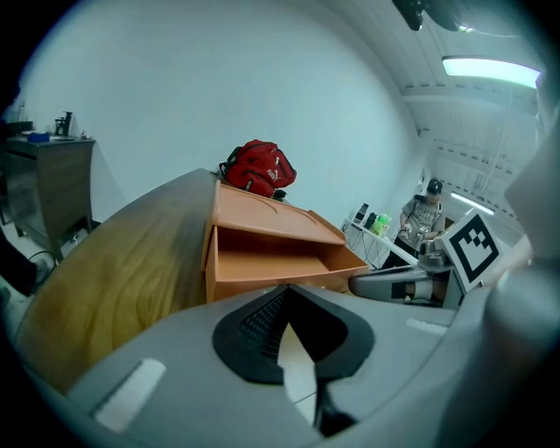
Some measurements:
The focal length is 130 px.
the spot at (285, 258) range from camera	23 cm.
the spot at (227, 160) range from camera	68 cm.
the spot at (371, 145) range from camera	116 cm.
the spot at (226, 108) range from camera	63 cm.
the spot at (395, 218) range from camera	203 cm.
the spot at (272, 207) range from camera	25 cm.
